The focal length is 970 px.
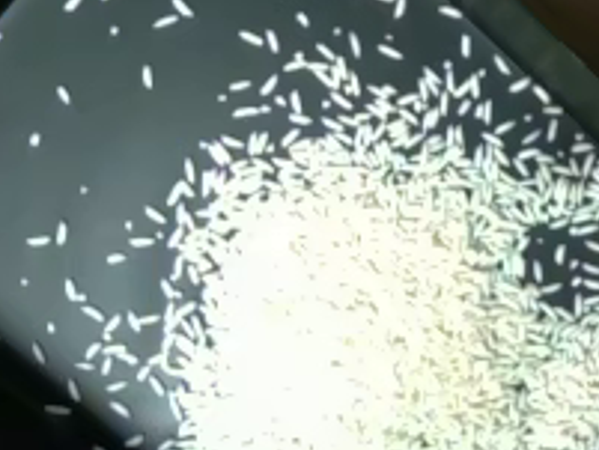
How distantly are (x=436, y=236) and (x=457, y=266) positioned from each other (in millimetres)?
10

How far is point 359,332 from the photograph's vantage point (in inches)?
10.92

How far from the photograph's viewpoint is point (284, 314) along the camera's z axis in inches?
11.02

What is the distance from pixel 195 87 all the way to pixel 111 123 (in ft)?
0.083

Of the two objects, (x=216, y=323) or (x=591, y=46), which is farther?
(x=216, y=323)

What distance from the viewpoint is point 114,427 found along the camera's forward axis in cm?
29.4

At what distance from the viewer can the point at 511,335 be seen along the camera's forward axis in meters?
0.271

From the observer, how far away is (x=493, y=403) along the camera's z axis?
27.5 cm

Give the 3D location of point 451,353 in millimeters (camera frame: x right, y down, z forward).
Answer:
(44, 37, 274)

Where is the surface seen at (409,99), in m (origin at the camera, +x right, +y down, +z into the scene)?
(0.031, -0.034, 0.266)

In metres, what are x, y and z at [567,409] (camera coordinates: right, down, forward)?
(0.078, 0.054, 0.272)

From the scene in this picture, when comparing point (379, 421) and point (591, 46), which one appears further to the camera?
point (379, 421)

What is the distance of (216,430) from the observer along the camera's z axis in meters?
0.289

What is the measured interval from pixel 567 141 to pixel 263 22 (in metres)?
0.089

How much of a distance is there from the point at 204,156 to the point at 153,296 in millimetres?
43

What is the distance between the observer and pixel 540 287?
268mm

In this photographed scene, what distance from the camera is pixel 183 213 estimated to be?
280 mm

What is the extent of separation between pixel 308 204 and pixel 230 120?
0.102ft

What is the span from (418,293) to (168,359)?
74mm

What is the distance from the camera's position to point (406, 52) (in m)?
0.264
